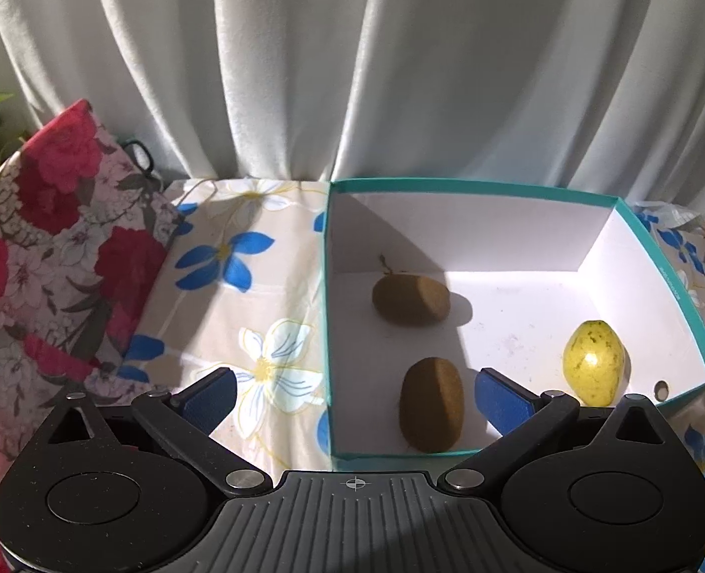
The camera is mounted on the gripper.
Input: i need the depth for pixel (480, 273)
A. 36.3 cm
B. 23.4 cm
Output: A
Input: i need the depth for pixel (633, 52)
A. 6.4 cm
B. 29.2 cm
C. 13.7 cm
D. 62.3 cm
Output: B
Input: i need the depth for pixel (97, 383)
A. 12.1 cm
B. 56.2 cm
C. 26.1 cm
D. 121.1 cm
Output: C
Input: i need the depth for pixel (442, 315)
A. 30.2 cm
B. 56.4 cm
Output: A
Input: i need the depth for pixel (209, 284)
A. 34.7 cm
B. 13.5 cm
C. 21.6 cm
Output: A
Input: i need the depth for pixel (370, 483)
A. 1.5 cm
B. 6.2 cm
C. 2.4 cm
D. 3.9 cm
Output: B
